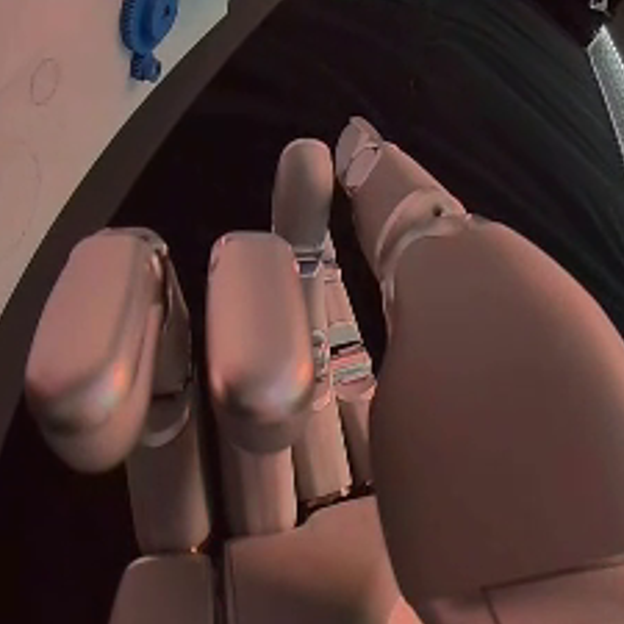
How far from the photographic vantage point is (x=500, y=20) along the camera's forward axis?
5.343 ft

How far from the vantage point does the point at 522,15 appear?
1.81 meters

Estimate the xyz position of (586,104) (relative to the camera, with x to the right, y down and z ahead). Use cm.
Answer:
(159.4, -100.7, 166.7)

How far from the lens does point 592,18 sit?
214.1 cm

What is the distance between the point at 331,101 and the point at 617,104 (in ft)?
6.99

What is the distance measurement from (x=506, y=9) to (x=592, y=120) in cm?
76.9

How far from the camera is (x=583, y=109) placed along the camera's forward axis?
5.273 ft

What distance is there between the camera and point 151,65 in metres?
0.27

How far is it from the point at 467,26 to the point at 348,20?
719 mm

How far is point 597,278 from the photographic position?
110.2cm

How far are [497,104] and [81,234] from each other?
1.48 meters

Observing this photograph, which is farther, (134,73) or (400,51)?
(400,51)

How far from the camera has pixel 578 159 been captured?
1.37 meters

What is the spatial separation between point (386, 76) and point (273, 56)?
382 millimetres

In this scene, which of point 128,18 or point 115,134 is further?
point 115,134

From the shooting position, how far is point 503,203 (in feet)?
3.51

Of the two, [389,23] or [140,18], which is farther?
[389,23]

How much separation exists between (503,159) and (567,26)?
94.57 inches

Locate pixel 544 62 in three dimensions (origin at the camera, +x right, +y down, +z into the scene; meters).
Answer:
(1.272, -1.153, 1.639)

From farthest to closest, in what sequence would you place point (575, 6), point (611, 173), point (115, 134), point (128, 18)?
point (575, 6) → point (611, 173) → point (115, 134) → point (128, 18)

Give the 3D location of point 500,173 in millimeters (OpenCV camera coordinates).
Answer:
(632, -382, 1123)

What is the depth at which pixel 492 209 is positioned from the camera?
1.04m

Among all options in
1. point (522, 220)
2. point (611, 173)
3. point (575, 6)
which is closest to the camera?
point (522, 220)
